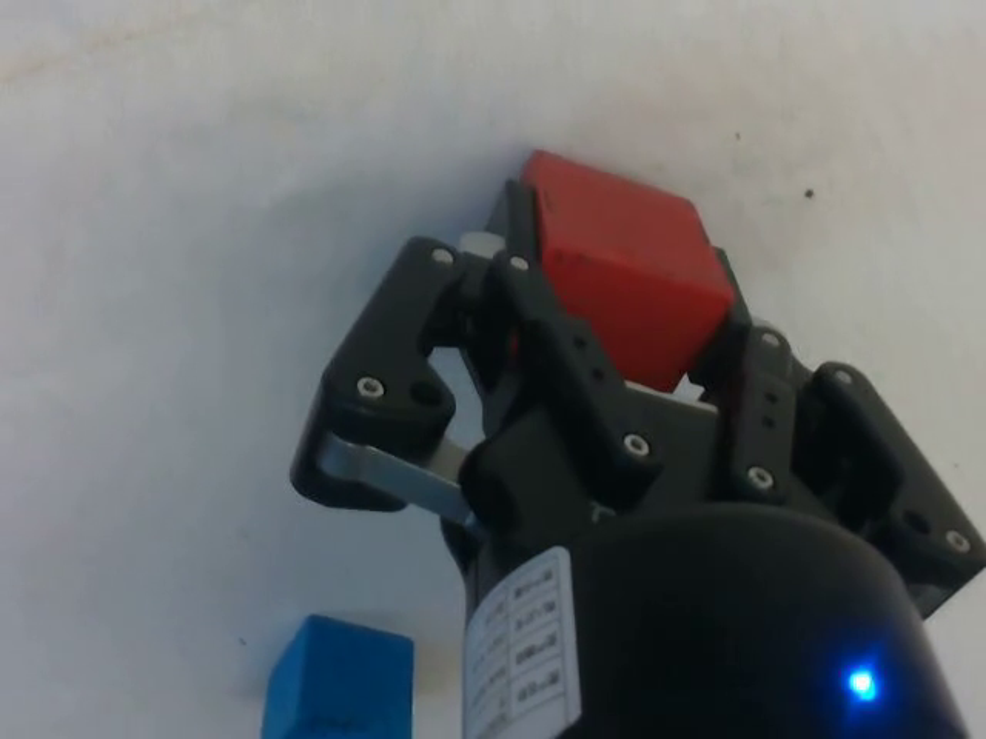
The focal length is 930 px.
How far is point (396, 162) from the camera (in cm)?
26.7
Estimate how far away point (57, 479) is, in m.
0.340
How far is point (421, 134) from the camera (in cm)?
26.2
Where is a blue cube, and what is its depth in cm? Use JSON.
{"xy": [344, 676], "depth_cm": 38.6}
